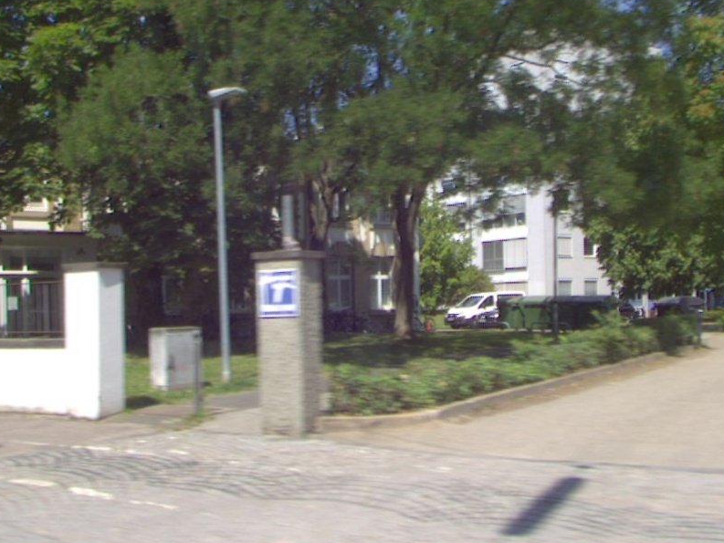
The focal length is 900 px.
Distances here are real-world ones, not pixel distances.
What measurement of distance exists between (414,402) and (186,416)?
2.91m

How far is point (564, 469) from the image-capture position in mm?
7958

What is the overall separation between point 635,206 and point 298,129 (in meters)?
8.11

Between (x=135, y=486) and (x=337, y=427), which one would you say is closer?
(x=135, y=486)

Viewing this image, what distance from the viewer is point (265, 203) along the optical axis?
18285 millimetres

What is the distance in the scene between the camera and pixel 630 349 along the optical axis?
19.2 m

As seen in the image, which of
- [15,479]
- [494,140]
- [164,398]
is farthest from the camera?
[494,140]

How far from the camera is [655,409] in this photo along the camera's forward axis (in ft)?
39.8

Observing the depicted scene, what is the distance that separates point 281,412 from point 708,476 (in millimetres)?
4360

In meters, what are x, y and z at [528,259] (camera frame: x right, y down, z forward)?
(11.99, -0.75, 66.12)

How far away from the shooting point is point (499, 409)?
11.8 meters

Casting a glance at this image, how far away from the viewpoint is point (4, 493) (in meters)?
7.30

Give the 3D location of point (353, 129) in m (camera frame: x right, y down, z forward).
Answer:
(-0.16, -2.39, 15.90)

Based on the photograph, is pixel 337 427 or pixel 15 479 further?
pixel 337 427

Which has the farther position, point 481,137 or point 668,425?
point 481,137

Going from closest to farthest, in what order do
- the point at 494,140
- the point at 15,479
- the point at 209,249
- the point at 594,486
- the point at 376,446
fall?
1. the point at 594,486
2. the point at 15,479
3. the point at 376,446
4. the point at 494,140
5. the point at 209,249

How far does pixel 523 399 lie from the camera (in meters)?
12.8

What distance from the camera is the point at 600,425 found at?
10.5 meters

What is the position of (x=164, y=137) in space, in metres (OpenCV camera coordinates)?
(-4.06, -2.63, 18.36)

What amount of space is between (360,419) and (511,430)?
1700 mm

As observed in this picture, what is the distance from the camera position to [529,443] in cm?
914

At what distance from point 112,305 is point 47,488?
13.5 feet

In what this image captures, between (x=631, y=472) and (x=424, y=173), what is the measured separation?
336 inches
